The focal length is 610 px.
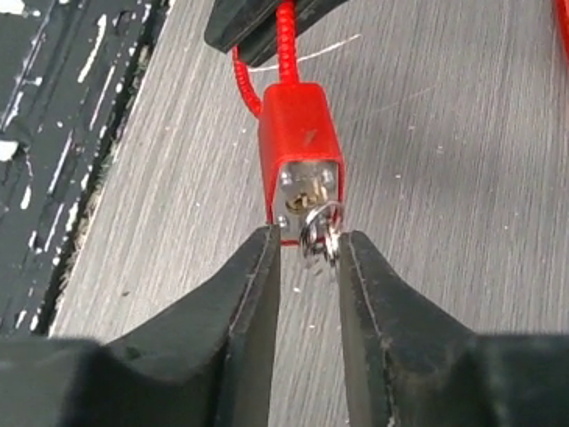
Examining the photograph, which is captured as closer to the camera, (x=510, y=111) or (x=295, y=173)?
(x=295, y=173)

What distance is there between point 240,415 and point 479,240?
0.32 meters

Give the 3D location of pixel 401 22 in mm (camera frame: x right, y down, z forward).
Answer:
(80, -131, 408)

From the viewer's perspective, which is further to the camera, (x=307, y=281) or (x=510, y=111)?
(x=510, y=111)

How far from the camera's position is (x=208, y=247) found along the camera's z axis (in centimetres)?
36.8

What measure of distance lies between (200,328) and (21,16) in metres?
0.37

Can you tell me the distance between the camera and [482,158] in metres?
0.39

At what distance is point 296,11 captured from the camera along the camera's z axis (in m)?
0.19

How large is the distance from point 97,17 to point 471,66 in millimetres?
251

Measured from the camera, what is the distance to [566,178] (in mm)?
386

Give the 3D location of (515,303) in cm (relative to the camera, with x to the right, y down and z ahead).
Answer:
(13.9, 5.4, 36.7)

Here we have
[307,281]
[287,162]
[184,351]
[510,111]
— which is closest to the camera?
[184,351]

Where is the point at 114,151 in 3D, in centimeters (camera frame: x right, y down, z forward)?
(-10.4, -3.8, 38.1)

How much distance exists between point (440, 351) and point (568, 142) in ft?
1.19

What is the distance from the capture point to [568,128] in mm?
394

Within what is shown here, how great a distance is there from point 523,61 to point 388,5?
0.10 m

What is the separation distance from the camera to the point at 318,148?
0.15 meters

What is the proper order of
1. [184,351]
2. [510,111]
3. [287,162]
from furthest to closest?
[510,111] > [287,162] > [184,351]

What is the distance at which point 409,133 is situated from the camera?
389 millimetres

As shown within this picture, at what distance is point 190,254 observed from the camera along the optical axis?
14.44 inches

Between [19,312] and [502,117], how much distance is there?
1.044ft

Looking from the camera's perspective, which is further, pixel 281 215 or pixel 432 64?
pixel 432 64

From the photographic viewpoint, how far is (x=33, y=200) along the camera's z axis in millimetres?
370
